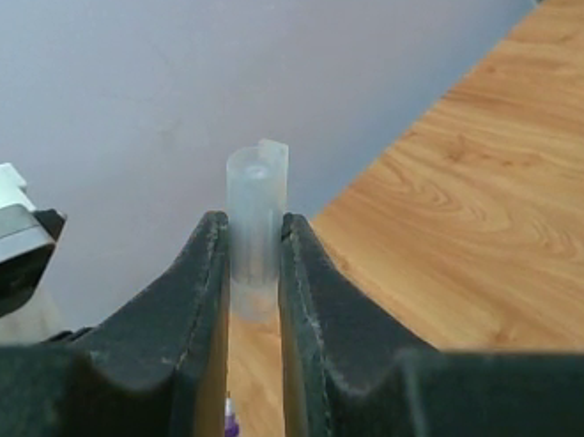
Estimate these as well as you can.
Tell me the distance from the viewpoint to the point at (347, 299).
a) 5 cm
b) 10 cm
b) 10 cm
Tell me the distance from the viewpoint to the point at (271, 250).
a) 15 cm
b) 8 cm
a) 15 cm
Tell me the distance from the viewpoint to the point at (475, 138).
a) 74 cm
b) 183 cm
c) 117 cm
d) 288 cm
a) 74 cm
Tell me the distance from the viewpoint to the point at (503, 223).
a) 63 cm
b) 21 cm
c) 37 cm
a) 63 cm
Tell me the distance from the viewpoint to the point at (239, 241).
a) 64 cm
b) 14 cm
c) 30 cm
b) 14 cm
